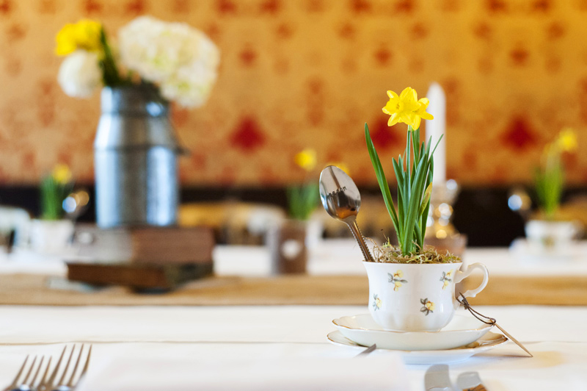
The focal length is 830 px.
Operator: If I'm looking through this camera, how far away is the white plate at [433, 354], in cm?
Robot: The camera is separated from the white plate at [433, 354] by 69.0 centimeters.
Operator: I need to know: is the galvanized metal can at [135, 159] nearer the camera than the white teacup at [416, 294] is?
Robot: no
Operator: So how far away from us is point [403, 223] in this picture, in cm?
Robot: The distance between the lens and point [403, 223] is 78.0 centimeters.
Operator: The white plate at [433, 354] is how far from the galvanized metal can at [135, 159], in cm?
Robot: Measured point to point, the galvanized metal can at [135, 159] and the white plate at [433, 354] are 69.1 centimeters apart.
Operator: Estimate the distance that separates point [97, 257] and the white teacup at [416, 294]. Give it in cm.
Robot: Measured point to point, point [97, 257] and the white teacup at [416, 294] are 59.8 centimeters apart.
